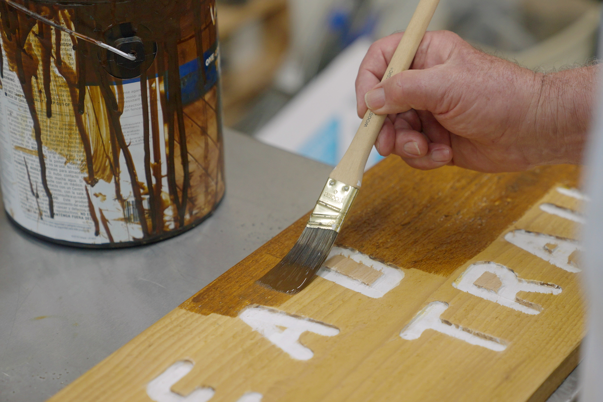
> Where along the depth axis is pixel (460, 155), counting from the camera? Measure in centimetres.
68.8
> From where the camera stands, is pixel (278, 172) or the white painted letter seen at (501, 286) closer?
white painted letter seen at (501, 286)
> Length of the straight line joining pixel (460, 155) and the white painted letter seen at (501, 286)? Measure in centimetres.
13.8
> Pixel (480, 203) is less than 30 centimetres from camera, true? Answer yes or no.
No.
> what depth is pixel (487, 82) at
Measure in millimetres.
606
